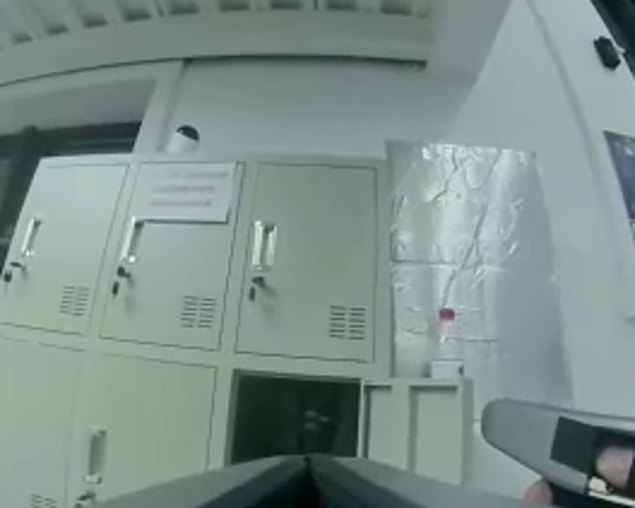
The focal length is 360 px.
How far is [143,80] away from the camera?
62.77 inches

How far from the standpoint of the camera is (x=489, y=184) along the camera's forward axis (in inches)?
35.64

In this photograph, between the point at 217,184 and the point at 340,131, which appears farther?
the point at 340,131

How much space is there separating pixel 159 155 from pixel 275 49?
99.9 cm

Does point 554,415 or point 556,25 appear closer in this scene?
point 554,415

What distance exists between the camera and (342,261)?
29.50 inches

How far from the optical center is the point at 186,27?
1.558 metres

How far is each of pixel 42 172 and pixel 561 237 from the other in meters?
1.762

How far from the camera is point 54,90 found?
1.599m

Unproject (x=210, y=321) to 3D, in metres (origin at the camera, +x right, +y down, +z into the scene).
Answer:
(-0.216, 0.135, 0.706)

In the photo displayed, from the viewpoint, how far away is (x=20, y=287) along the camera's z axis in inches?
28.90

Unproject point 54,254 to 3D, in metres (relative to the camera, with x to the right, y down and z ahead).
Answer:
(-0.636, -0.009, 0.765)

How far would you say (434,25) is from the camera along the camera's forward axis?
1458 millimetres

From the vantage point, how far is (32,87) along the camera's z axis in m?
1.608

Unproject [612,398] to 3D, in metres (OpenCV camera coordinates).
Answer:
(1.076, 0.505, 1.054)

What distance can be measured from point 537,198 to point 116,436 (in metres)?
1.151

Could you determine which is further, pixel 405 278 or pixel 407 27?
pixel 407 27

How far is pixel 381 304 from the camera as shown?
2.350 feet

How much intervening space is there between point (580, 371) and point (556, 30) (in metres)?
1.875

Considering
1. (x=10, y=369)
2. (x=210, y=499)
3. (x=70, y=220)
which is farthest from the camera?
(x=70, y=220)

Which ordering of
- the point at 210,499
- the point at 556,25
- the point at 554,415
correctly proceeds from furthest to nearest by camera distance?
the point at 556,25
the point at 554,415
the point at 210,499

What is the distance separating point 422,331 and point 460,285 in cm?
14.5

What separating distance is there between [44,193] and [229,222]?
0.541 m
